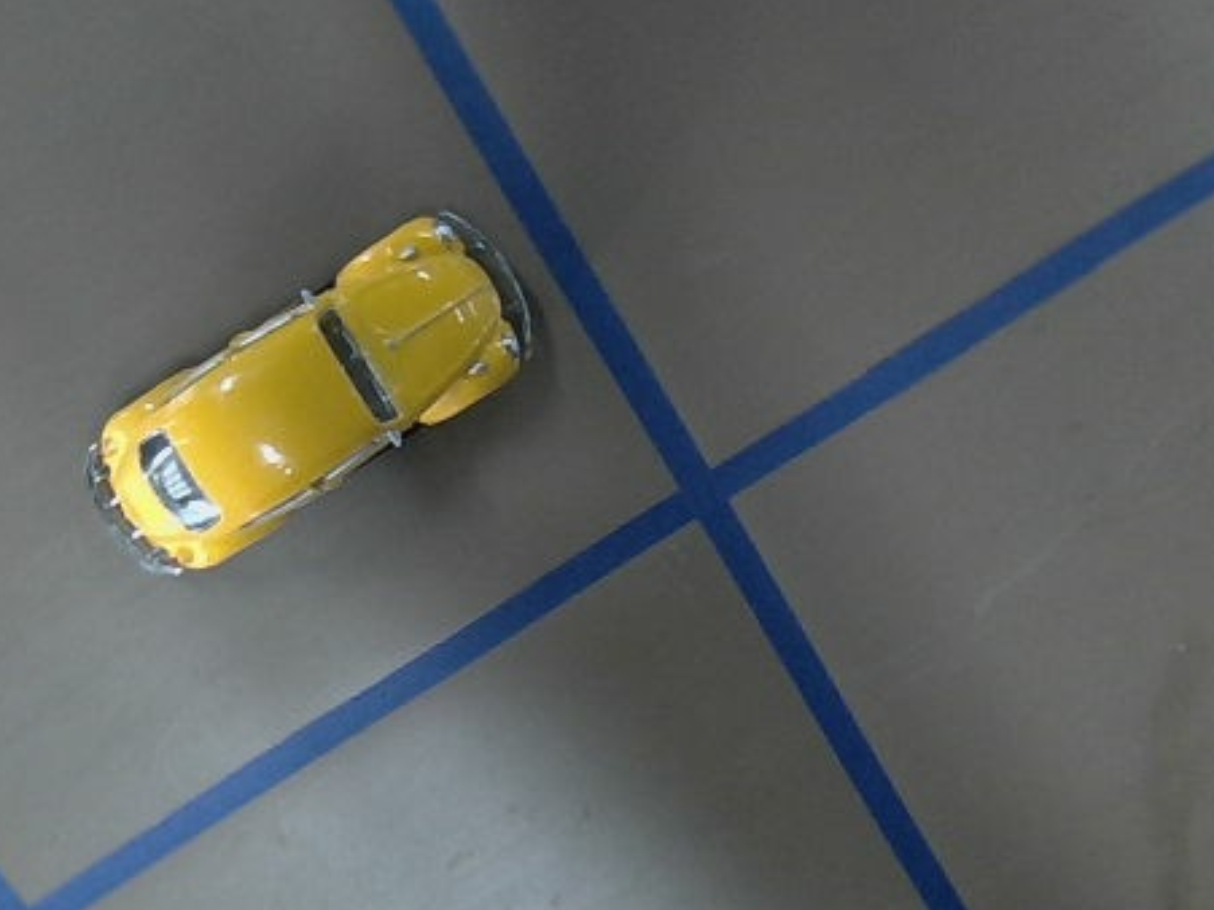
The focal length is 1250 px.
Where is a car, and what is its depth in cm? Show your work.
Location: (251, 432)
Endpoints: (263, 324), (357, 469)
Size in the image = √((357 − 263)² + (469 − 324)²) = 173 px
Real size ≈ 4.2 cm
Depth = focal length × real size / size in the image = 1250 × 4.2 / 173 = 30.3 cm
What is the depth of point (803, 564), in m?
0.36
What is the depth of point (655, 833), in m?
0.38
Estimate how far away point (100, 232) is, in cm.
33.6
